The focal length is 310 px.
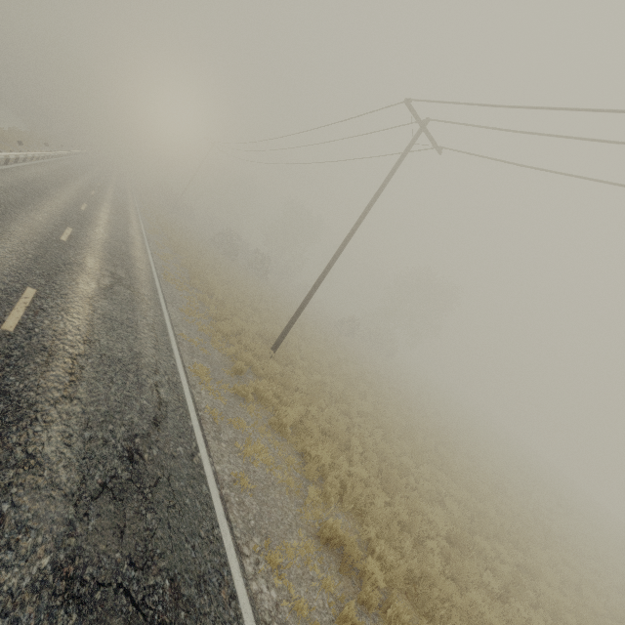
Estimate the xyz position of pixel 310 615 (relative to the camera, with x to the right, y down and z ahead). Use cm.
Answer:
(-4, 461, 475)

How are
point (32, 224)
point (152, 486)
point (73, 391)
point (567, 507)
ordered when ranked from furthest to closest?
point (567, 507) → point (32, 224) → point (73, 391) → point (152, 486)

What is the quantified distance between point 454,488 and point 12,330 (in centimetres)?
1542

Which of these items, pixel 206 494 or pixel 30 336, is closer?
pixel 206 494

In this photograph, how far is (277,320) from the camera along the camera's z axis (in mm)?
22078

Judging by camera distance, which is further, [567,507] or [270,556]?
[567,507]

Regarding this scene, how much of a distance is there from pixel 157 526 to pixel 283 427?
16.3 feet

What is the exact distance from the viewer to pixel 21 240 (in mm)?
9664

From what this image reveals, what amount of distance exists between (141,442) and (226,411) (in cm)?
300

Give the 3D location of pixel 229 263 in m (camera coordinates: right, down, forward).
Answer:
(-8.79, -5.19, 32.91)

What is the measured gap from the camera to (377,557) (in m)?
6.63

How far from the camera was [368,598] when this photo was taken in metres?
5.50

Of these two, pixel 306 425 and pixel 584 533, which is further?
pixel 584 533

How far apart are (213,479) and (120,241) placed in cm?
1493

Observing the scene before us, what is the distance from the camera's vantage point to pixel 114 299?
32.4 feet

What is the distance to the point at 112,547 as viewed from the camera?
380 cm

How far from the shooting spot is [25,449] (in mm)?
4195

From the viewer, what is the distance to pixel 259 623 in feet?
13.6

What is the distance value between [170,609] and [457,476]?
13917mm

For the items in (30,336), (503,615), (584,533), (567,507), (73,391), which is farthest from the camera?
(567,507)

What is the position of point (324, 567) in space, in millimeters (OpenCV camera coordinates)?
(223, 4667, 5711)

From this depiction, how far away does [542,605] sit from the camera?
8.87m
